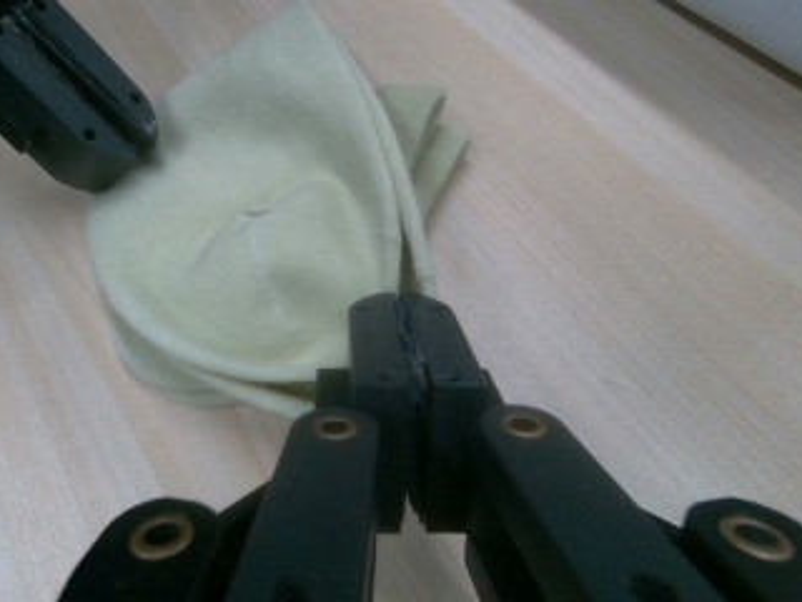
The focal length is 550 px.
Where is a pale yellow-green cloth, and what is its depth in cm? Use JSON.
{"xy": [259, 229], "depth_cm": 10.1}
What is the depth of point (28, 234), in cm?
15.4
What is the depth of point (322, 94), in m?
0.11
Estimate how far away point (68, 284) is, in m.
0.14
